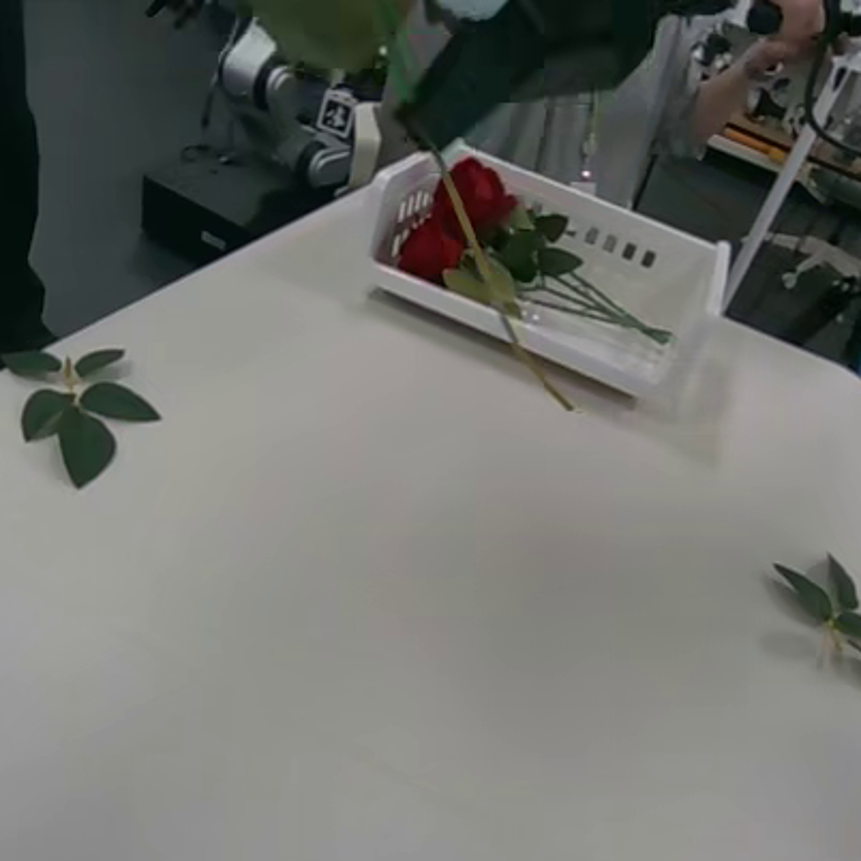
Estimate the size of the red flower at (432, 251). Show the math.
Physical size ≈ 6.0 cm
Endpoints: (413, 274), (449, 232)
Size in pixels = √((449 − 413)² + (274 − 232)²) = 55 px
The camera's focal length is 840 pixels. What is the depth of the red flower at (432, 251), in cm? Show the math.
Depth = focal length × physical size ÷ size in pixels = 840 × 6.0 ÷ 55 = 91.6 cm
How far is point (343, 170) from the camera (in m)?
2.542
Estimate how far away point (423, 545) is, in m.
0.601
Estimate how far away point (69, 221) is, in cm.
247.3
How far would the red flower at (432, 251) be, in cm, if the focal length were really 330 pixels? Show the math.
Depth = focal length × physical size ÷ size in pixels = 330 × 6.0 ÷ 55 = 36.0 cm
